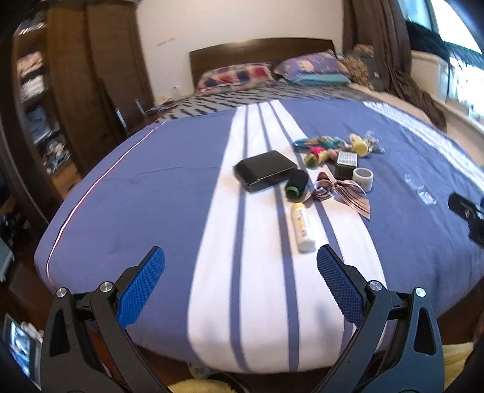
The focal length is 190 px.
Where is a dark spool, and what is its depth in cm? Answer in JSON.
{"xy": [296, 184], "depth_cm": 24.9}
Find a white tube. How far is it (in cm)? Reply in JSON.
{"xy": [302, 227], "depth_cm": 19.3}
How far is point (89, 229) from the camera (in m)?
0.276
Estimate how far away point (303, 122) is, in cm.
51.9
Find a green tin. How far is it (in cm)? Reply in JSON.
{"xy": [346, 165], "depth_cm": 26.6}
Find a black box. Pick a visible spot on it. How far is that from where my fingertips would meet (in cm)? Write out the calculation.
Where the fingertips would meet: pixel (242, 244), depth ~ 13.1 cm
Black box: pixel (265, 171), depth ~ 28.9 cm
Ahead = object depth - fingertip depth = 28.9 - 13.1 = 15.8 cm
Right of the fingertips ~ 3.5 cm
Down from the fingertips ~ -7.3 cm
Total distance = sqrt(ahead**2 + right**2 + down**2) = sqrt(15.8**2 + 3.5**2 + (-7.3)**2) = 17.8 cm
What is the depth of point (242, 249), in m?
0.207
